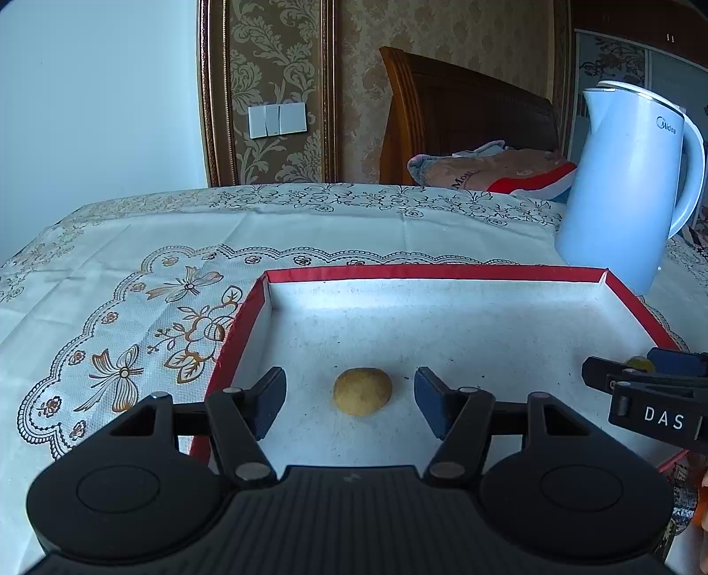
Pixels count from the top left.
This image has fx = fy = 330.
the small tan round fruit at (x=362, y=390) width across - 3.1cm
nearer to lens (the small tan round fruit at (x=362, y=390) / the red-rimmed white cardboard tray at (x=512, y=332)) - The small tan round fruit
